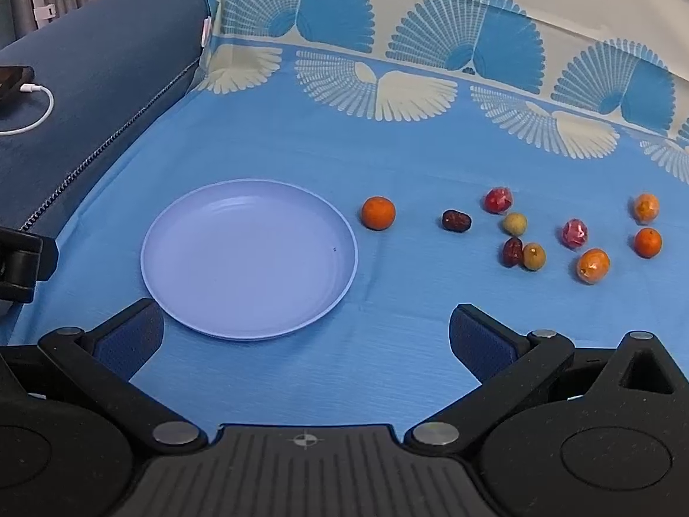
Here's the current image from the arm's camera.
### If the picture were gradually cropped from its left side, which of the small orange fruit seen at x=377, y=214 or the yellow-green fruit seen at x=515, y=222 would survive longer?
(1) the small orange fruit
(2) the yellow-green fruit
(2)

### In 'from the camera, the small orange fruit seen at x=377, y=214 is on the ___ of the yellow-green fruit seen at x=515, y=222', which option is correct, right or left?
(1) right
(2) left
(2)

